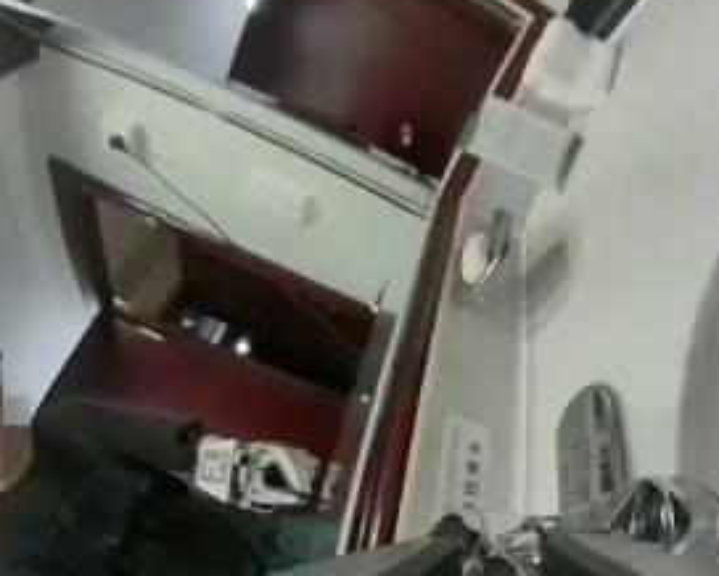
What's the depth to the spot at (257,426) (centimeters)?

about 154.1 cm

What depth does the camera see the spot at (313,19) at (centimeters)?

about 164.1 cm

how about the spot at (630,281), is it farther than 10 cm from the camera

yes

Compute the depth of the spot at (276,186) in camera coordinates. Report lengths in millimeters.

about 953 mm

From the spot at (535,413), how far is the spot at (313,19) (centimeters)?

about 187.2 cm

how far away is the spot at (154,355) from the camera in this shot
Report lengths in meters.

about 1.623 m

